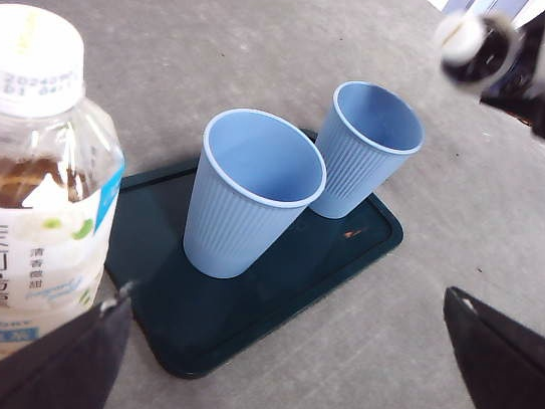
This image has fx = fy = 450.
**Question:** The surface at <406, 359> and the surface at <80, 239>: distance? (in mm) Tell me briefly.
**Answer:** roughly 284mm

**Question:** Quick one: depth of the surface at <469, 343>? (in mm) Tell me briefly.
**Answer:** Somewhere near 105mm.

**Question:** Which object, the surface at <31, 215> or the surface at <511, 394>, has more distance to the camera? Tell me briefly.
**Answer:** Farther: the surface at <31, 215>

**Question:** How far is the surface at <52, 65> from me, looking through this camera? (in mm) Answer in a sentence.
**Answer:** The depth is 130mm.

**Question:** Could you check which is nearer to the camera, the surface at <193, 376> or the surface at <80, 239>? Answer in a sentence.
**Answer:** The surface at <80, 239> is nearer.

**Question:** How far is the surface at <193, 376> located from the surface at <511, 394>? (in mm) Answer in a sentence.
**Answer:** My estimate is 238mm.

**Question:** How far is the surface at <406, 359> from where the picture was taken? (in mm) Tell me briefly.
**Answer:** 364mm from the camera.

